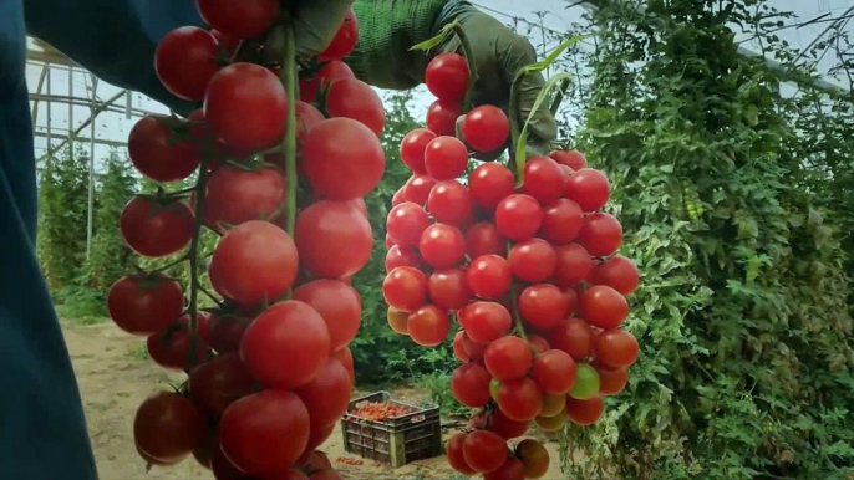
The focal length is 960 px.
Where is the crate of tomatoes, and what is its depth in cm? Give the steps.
Location: (391, 430)
Edges: (341, 422), (441, 438)
Size in pixels = √((441 − 341)² + (438 − 422)²) = 101 px
True size ≈ 50.0 cm
Distance from the camera = focal length × true size / size in pixels = 960 × 50.0 / 101 = 475.2 cm
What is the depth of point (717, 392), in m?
5.38
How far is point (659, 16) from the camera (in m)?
5.96
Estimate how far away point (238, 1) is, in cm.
175.7
